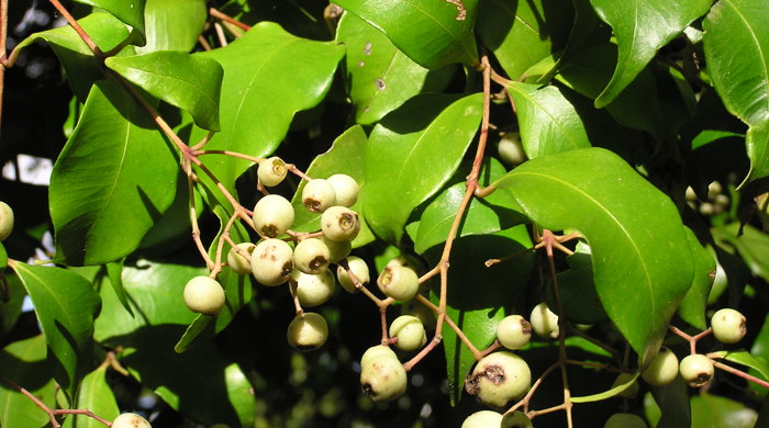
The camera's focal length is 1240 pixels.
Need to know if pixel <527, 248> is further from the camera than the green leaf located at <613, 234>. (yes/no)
Yes.
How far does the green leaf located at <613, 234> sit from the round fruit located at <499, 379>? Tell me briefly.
That's roughly 4 centimeters.
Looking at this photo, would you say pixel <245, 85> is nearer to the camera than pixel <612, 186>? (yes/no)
No.
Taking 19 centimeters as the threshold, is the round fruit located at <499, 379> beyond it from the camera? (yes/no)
Yes.
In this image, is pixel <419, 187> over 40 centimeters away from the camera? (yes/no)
No.
